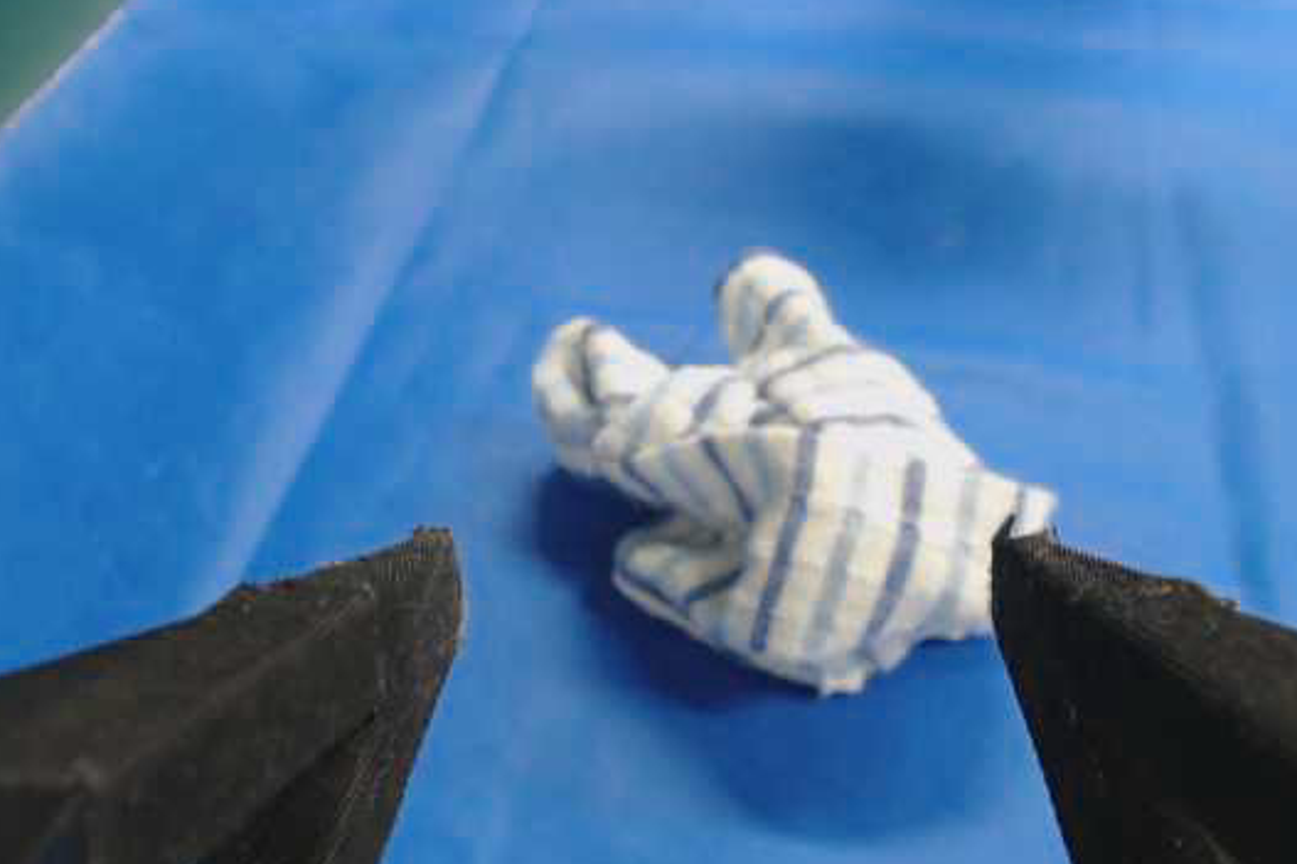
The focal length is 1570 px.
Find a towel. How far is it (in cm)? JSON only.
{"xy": [791, 498], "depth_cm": 39.1}
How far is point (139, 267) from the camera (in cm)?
54.6
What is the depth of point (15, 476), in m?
0.470
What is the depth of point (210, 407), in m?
0.495
